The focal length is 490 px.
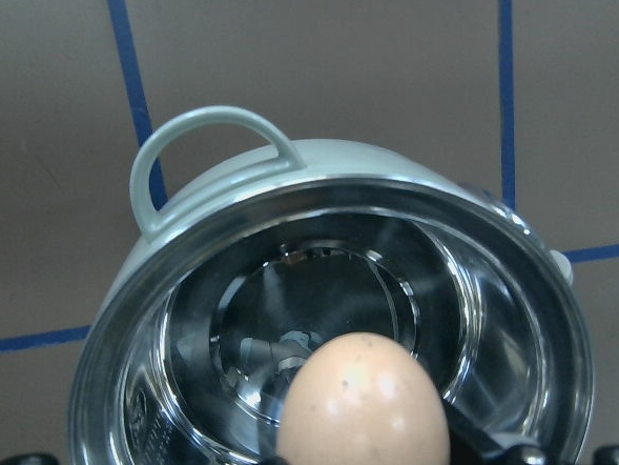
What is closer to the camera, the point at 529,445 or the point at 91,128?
the point at 529,445

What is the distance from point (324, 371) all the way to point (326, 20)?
247 mm

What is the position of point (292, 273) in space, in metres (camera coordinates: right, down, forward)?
(-0.010, 0.025, 0.297)

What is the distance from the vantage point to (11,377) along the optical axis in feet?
1.101

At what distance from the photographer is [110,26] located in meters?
0.289

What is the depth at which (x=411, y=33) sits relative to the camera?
0.311m

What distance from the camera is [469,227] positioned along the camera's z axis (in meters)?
0.204

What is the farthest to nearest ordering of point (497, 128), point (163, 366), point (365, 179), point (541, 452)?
point (497, 128)
point (163, 366)
point (365, 179)
point (541, 452)

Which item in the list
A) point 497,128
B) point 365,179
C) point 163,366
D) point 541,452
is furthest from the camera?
point 497,128

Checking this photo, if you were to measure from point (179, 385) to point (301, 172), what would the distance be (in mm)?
162

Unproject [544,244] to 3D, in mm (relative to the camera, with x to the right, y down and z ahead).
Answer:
(175, 9, 360)

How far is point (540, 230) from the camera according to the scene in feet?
1.172

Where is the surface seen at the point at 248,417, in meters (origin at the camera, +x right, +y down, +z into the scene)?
(-0.039, 0.117, 0.310)

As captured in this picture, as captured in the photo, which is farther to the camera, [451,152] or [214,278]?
[451,152]

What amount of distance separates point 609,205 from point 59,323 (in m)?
0.401

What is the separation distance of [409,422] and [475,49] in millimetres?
277

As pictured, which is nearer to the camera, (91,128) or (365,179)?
(365,179)

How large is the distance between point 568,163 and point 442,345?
0.527ft

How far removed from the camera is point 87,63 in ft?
0.959

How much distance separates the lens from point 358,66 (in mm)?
312

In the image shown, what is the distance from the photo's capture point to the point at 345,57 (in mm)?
310

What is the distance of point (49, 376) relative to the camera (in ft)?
1.112

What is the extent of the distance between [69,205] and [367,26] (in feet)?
0.726
